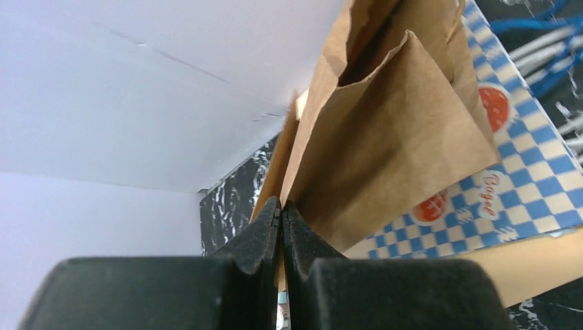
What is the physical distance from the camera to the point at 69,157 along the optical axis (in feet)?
1.798

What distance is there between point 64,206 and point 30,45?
14.20 inches

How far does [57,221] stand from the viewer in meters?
0.567

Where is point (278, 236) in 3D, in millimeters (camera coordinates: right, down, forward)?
(-3, 23, 100)

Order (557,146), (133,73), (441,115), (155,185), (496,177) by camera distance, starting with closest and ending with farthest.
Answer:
(441,115), (557,146), (496,177), (133,73), (155,185)

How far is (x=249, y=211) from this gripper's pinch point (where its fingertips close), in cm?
41.2

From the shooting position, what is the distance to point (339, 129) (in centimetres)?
14.9

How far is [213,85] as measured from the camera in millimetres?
431

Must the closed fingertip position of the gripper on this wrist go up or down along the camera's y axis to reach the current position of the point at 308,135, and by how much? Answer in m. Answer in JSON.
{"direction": "up", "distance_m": 0.032}

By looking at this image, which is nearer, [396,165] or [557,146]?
[396,165]

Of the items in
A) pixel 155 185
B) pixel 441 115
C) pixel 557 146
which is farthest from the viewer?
pixel 155 185

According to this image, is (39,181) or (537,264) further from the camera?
(39,181)

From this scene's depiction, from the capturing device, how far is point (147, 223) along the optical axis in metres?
0.669

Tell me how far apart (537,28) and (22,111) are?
2.036 feet

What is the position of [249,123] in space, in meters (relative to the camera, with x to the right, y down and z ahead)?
(-0.064, -0.078, 0.520)

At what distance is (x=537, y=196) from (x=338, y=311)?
0.782ft

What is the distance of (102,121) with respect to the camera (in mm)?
471

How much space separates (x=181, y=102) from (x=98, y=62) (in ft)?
0.390

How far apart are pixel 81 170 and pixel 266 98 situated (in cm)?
41.7

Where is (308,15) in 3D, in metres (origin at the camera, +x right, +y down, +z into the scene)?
(0.026, -0.179, 0.347)

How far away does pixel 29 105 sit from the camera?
422 millimetres

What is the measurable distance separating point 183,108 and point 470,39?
1.267 ft

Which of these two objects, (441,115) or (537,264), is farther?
(537,264)

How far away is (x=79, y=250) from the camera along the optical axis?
568mm

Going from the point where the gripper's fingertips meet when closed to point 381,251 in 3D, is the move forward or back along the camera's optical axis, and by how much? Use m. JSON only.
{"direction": "forward", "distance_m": 0.141}

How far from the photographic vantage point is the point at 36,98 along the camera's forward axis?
1.349ft

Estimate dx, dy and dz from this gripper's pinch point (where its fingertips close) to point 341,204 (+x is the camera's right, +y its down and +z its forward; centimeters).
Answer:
(3.3, 0.2, 1.3)
